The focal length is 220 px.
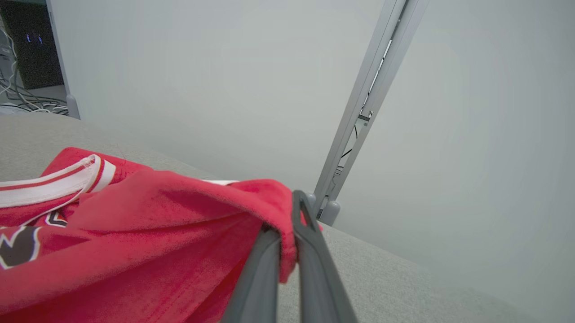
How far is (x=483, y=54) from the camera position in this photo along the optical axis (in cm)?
39.5

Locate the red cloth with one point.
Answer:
[135, 233]

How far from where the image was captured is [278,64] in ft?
1.735

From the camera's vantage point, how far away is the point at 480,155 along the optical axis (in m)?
0.460

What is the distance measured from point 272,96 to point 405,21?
32.0 cm

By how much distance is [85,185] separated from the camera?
8.11 inches

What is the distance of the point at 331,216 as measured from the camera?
0.654m

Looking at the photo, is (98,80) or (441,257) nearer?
(441,257)

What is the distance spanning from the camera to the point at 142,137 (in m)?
0.793

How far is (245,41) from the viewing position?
0.532 meters

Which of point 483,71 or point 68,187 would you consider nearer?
point 68,187

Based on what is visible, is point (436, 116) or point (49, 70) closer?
point (436, 116)

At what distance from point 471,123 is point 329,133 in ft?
0.957

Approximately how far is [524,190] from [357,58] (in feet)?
1.500

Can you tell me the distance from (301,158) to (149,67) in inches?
20.90

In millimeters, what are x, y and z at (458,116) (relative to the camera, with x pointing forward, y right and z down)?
(448, 357, -91)

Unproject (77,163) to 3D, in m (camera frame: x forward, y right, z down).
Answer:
(0.210, -0.202, 0.002)

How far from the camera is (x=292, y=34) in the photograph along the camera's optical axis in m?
0.491
